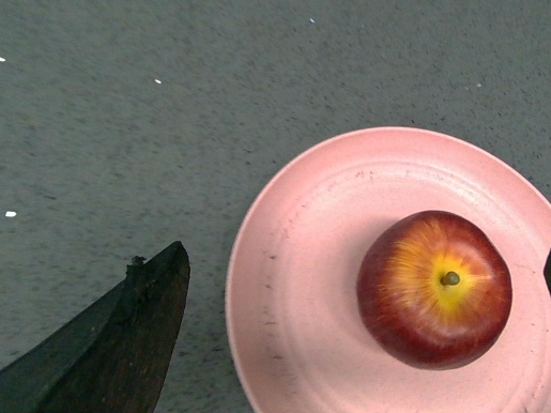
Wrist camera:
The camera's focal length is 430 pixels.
Input: The plate at (312, 368) — how much sideways and how much up or down to line up? Round it. Don't use digits.
Output: Left two centimetres and down fifteen centimetres
Input: The apple — how much sideways and how much up or down to line up? Round it. Don't use digits.
Output: Right four centimetres and down eight centimetres
Input: Along the approach axis, how far is the apple ahead of the jaws? Round it. Don't use digits.
Output: Seven centimetres
Input: What's the approach-axis offset to the plate at (312, 368) from the fingertips? Round it. Don't use digits.
Output: Eight centimetres
